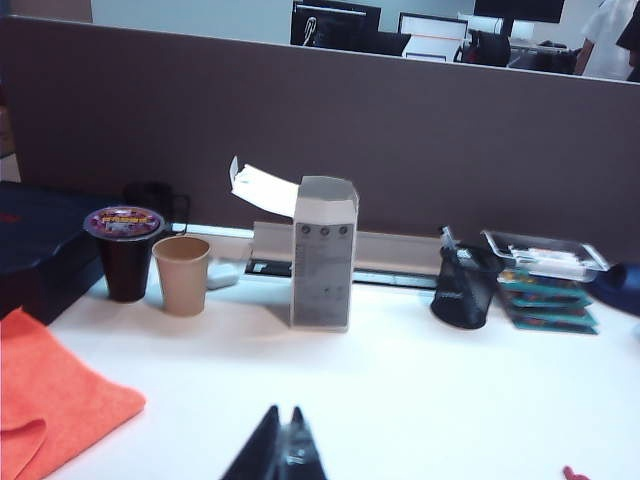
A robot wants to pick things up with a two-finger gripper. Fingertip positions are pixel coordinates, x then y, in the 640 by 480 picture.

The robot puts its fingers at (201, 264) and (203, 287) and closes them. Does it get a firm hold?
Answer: Yes

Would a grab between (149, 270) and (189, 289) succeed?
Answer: No

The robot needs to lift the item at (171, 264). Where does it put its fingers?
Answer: [[156, 285], [216, 266]]

